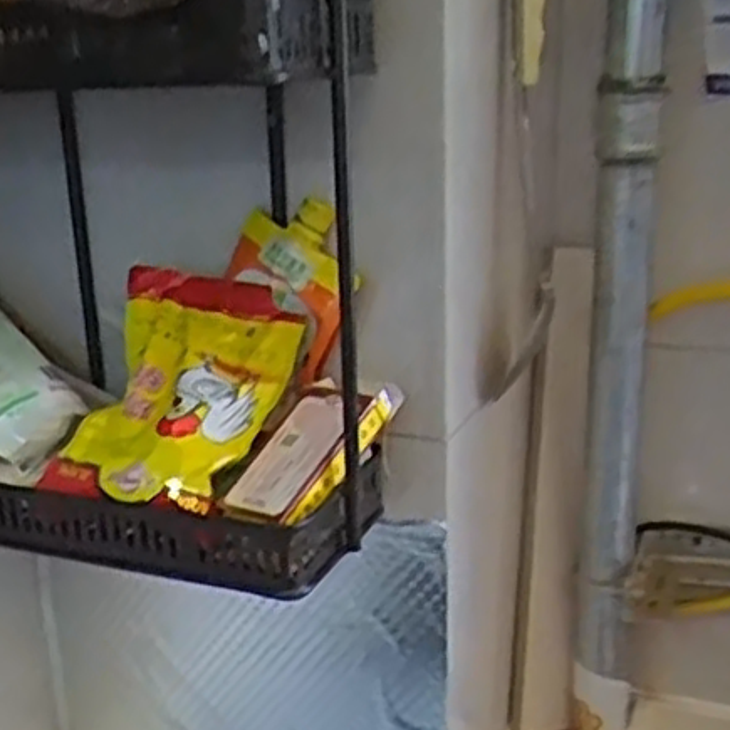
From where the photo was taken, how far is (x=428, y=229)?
2.720ft

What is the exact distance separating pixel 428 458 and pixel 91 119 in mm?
385

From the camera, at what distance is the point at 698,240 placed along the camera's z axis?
1393 millimetres

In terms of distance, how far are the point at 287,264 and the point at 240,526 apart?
214 mm

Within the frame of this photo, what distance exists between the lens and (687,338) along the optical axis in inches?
40.88

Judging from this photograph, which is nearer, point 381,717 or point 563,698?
point 381,717

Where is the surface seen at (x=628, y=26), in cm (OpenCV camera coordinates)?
(23.7, -30.4, 98.3)

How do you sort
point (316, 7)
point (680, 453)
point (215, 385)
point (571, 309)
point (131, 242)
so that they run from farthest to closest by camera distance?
point (680, 453)
point (571, 309)
point (131, 242)
point (215, 385)
point (316, 7)

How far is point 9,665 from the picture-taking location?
1.049 meters

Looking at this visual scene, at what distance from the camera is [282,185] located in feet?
2.654

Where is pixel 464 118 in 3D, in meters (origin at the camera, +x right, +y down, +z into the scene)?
(0.077, -0.191, 0.838)

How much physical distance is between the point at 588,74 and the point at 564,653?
0.591 metres

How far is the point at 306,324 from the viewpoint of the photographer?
796 millimetres

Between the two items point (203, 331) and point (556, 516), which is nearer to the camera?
point (203, 331)

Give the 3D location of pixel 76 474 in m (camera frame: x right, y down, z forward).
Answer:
(-0.208, 0.078, 0.742)

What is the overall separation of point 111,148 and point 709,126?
2.087 feet

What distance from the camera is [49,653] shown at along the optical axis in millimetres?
1054

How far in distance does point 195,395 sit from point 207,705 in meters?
0.379

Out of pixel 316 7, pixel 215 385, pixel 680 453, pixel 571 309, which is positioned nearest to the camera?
pixel 316 7

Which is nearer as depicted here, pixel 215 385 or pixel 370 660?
pixel 215 385

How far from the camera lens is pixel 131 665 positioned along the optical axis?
1.013 meters

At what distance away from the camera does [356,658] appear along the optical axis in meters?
0.891

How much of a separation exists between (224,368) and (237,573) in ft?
0.536
